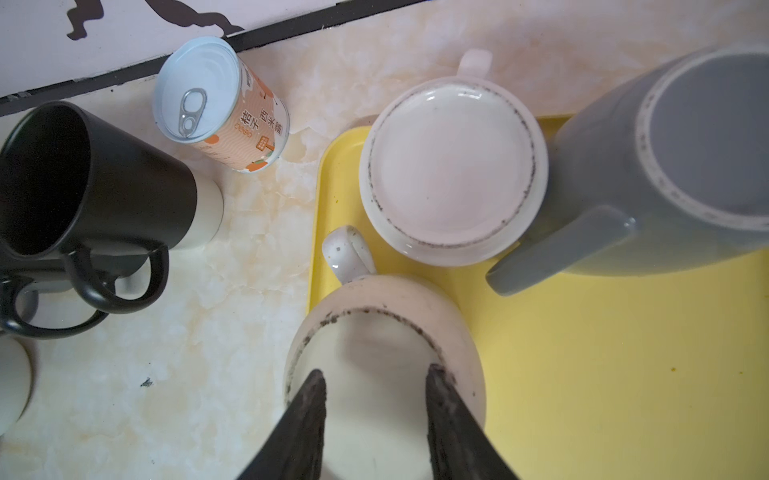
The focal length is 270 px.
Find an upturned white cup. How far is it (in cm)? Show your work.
Pixel: (449, 166)
Edge pixels: (373, 225), (534, 118)
Apparent size = √((534 - 373)² + (225 - 118)²) = 193 px
True size ≈ 8.0 cm
Depth = focal length · true size / apparent size = 270 · 8.0 / 193 = 11.2 cm
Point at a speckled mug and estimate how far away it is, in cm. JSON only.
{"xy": [375, 340], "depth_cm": 10.1}
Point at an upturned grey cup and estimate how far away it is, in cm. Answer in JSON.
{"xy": [666, 166], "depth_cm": 7.9}
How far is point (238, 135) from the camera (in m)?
0.195
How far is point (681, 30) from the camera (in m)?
0.174
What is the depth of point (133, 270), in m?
0.258
